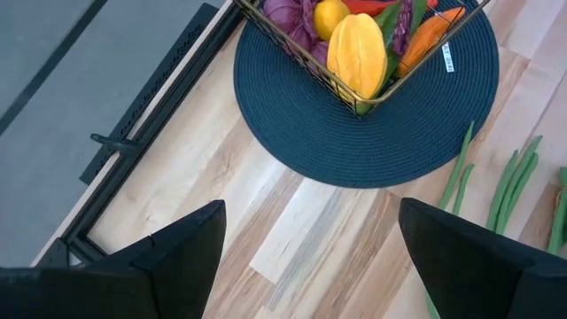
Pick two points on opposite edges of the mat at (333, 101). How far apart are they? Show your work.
Actual size ≈ 35.8 cm
Edges: (238, 104), (494, 97)
Apparent size = √((494 - 238)² + (104 - 97)²) = 256 px
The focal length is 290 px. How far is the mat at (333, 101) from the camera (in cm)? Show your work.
Distance = focal length × actual size / apparent size = 290 × 35.8 / 256 = 40.6 cm
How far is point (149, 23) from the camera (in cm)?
151.3
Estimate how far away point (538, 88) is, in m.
0.383
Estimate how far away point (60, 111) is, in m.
1.480
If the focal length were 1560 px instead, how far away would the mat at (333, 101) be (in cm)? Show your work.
Distance = focal length × actual size / apparent size = 1560 × 35.8 / 256 = 218.2 cm
